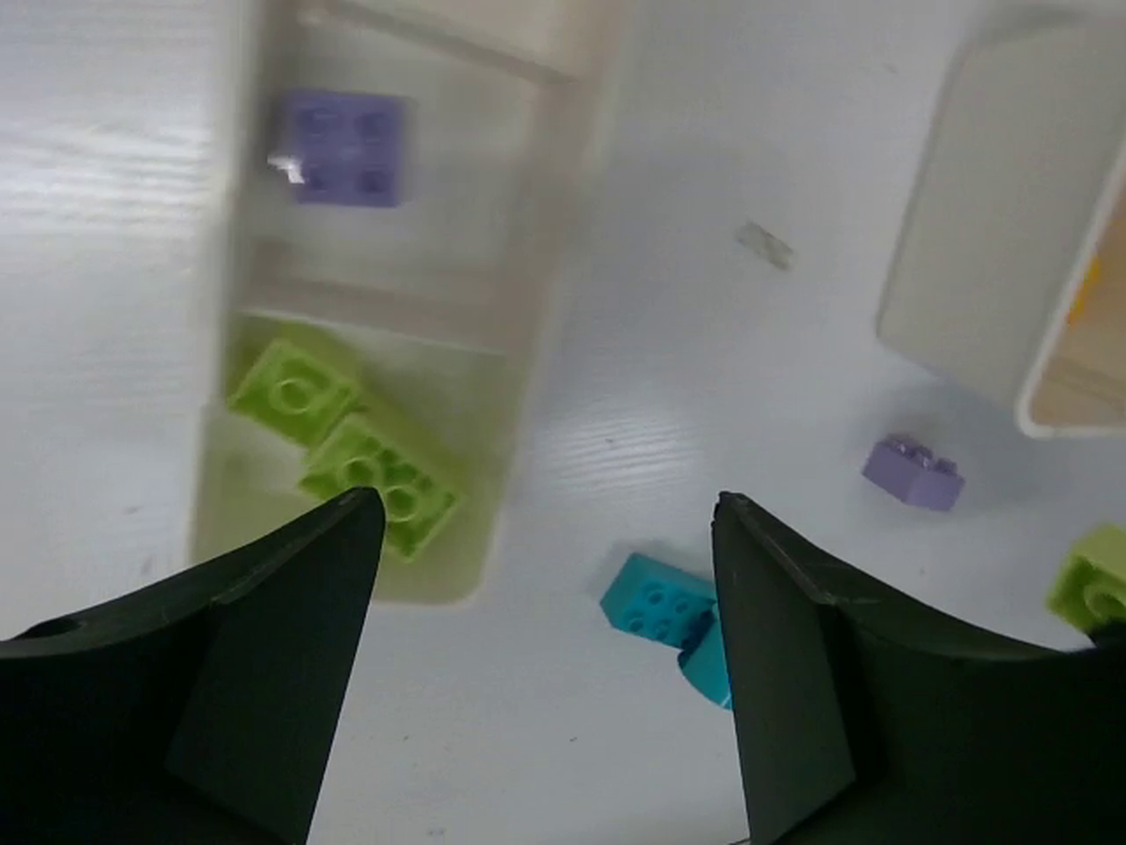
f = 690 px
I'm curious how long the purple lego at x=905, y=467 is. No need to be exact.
0.05 m.

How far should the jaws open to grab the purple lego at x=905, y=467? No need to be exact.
0.03 m.

